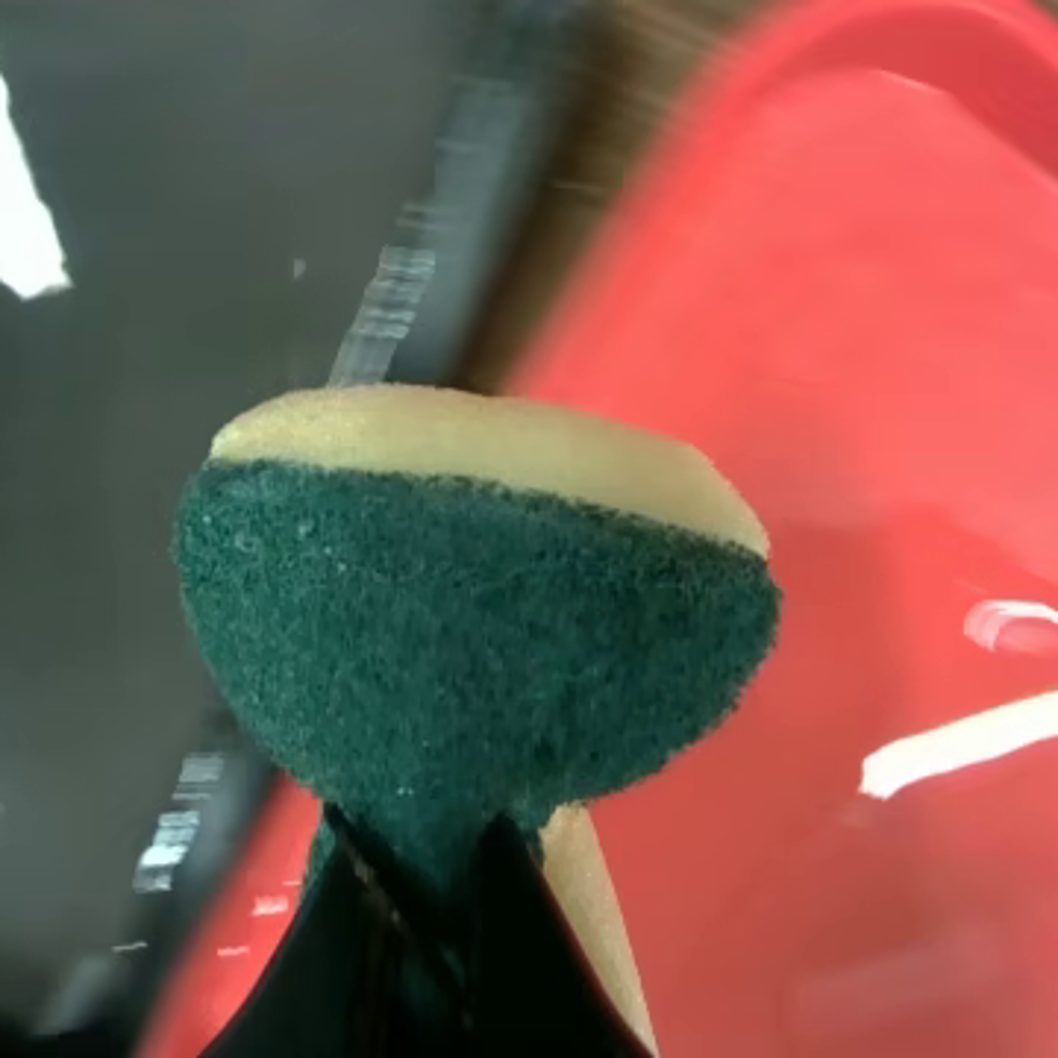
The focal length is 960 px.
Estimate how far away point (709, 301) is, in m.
0.19
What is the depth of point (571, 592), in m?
0.08
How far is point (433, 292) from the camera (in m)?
0.19
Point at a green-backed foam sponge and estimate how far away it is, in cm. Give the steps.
Location: (483, 598)
Edge pixels: (364, 388), (596, 794)
Size in the image = √((596 − 364)² + (794 − 388)²) = 468 px
Real size ≈ 4.4 cm
Depth = focal length × real size ÷ size in the image = 960 × 4.4 ÷ 468 = 9.0 cm
